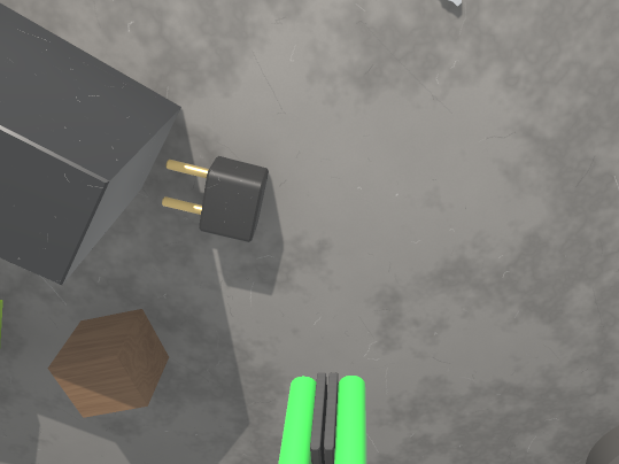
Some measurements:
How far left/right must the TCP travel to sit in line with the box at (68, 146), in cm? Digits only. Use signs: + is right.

-8.3

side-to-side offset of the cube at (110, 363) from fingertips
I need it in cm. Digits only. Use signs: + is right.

-11.4

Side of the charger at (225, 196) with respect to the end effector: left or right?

left

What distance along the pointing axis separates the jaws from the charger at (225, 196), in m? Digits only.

0.116

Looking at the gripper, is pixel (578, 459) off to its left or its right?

right

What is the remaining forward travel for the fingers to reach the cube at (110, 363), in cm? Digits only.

10.0

